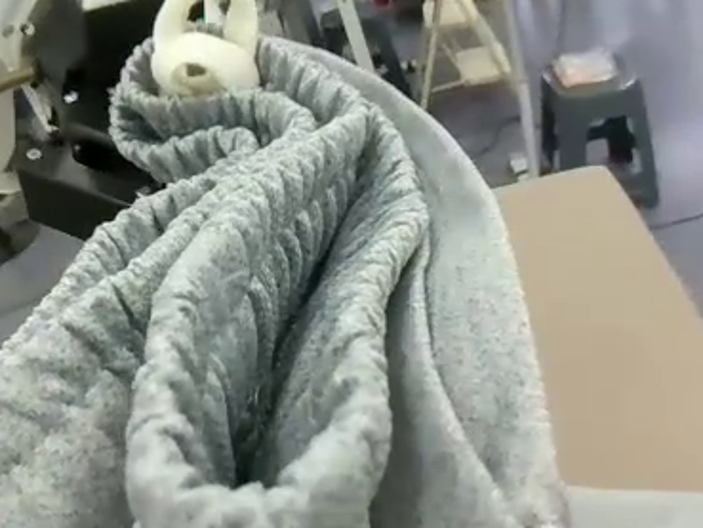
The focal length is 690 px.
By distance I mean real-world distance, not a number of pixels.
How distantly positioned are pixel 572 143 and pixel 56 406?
1.933m

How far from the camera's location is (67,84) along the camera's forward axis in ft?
0.813

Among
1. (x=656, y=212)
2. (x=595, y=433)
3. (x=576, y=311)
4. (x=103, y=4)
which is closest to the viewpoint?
(x=103, y=4)

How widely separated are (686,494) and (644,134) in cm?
161.5

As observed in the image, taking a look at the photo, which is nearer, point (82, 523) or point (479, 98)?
point (82, 523)

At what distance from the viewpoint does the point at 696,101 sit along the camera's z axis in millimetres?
2335

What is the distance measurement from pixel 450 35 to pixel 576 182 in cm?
204.9

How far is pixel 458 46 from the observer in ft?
8.643

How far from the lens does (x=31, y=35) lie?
0.888 feet

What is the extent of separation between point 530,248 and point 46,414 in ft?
2.144

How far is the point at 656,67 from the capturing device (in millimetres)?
2593

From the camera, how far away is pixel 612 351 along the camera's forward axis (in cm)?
56.6

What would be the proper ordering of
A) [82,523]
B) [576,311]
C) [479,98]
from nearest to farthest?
[82,523], [576,311], [479,98]

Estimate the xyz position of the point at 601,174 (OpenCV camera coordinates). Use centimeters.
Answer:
(28.8, -10.4, 76.2)

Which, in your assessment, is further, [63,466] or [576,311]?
[576,311]

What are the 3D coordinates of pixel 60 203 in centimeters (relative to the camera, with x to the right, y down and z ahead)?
(-10.2, -2.2, 22.9)

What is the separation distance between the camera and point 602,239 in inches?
26.64

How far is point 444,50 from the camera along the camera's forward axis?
2648 mm

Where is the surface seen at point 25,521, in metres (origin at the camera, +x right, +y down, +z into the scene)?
(-0.042, 0.033, 0.078)

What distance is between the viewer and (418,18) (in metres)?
3.254

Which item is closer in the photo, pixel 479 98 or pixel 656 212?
pixel 656 212

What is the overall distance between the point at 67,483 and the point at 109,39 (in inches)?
7.88

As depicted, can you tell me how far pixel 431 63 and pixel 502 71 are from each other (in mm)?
274
